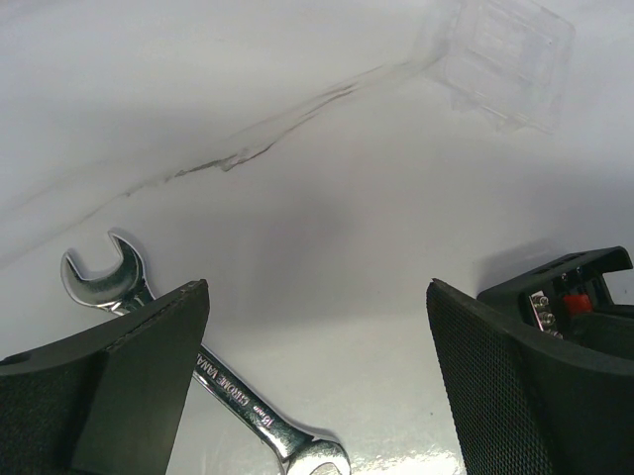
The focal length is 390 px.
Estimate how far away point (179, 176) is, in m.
0.197
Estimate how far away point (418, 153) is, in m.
0.233
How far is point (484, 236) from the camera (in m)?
0.234
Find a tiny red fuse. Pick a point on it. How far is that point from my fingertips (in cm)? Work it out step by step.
Where the fingertips would meet: at (300, 285), depth ≈ 15.0 cm
Tiny red fuse: at (578, 304), depth ≈ 20.8 cm
Ahead = object depth - fingertip depth = 20.8 - 15.0 = 5.8 cm
Right of the fingertips ≈ 14.8 cm
Down from the fingertips ≈ 1.7 cm
Total distance = √(ahead² + right² + down²) = √(5.8² + 14.8² + 1.7²) = 16.0 cm
